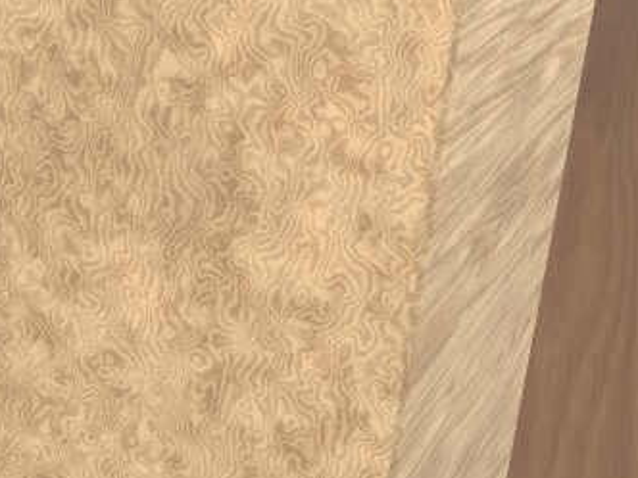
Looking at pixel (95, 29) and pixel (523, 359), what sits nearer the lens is pixel (95, 29).
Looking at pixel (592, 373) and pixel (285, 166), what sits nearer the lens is pixel (285, 166).
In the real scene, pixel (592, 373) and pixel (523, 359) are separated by 0.378 m, point to point.
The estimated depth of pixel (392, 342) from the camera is 0.740 m.
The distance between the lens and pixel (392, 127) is 0.697 m.
